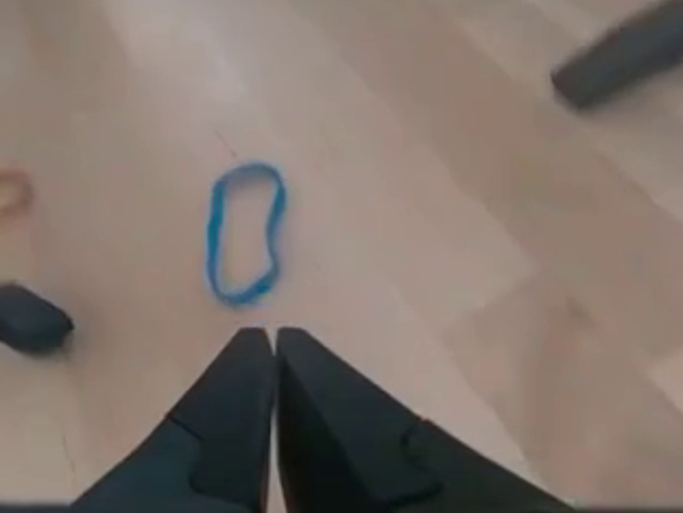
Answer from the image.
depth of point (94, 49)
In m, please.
0.416 m
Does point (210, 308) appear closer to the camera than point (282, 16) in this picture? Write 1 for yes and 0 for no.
1
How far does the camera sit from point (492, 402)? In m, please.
0.259 m
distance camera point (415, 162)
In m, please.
0.321 m
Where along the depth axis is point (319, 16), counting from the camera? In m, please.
0.386 m
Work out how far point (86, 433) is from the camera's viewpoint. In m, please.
0.280 m
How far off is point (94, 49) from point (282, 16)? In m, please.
0.120 m
